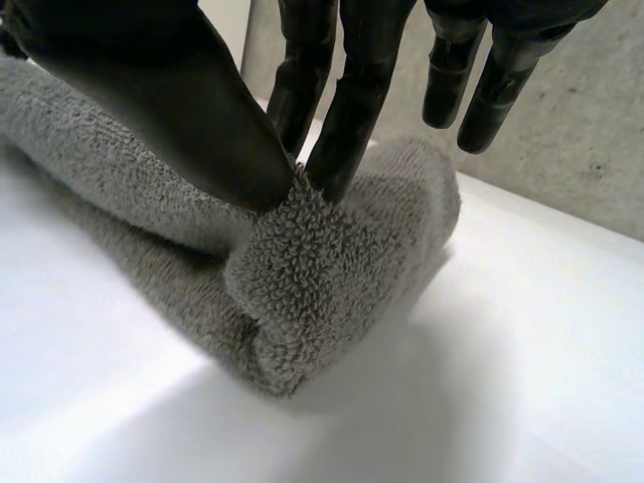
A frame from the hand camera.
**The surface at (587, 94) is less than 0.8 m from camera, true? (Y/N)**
Y

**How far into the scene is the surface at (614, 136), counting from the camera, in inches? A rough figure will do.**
22 in

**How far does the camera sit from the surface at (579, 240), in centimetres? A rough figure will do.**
50 cm

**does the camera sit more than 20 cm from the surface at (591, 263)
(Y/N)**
Y

